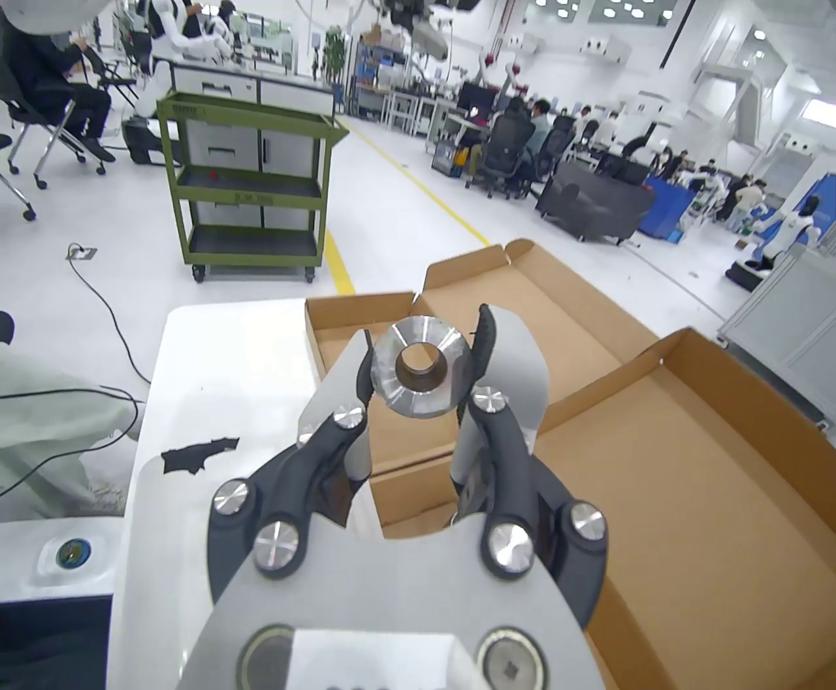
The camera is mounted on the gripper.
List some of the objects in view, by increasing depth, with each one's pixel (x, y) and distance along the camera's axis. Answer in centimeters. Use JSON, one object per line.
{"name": "black tape piece", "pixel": [191, 459], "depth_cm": 28.5}
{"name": "brown cardboard box", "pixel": [582, 336], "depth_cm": 48.9}
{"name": "green utility cart", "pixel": [249, 181], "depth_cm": 138.9}
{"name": "black office chair", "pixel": [136, 45], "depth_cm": 273.3}
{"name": "computer monitor", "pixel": [624, 170], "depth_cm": 276.3}
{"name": "black office chair", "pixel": [550, 155], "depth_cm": 328.9}
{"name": "black office chair", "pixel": [501, 160], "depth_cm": 336.1}
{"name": "computer monitor", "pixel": [477, 101], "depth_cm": 358.7}
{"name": "green potted plant", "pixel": [332, 65], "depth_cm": 441.6}

